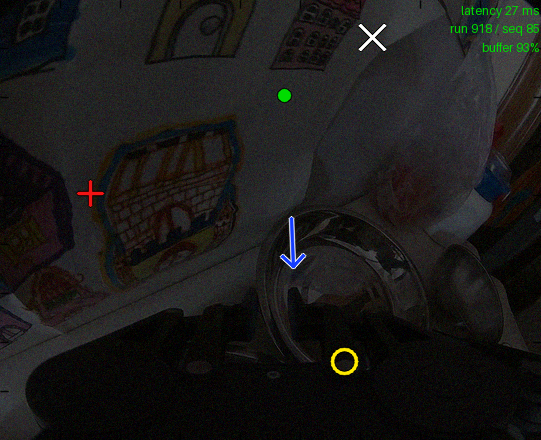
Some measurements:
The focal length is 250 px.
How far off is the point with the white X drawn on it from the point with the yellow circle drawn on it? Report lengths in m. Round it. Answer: I'd say 0.14 metres.
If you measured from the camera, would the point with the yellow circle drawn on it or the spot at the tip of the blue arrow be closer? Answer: I'd say the point with the yellow circle drawn on it.
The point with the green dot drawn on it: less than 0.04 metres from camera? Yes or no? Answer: no
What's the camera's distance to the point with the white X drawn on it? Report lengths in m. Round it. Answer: 0.09 metres.
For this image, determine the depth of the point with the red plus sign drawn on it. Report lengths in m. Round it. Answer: Roughly 0.07 metres from the viewpoint.
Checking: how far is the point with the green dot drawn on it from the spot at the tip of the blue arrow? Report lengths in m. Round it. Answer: I get 0.13 metres.
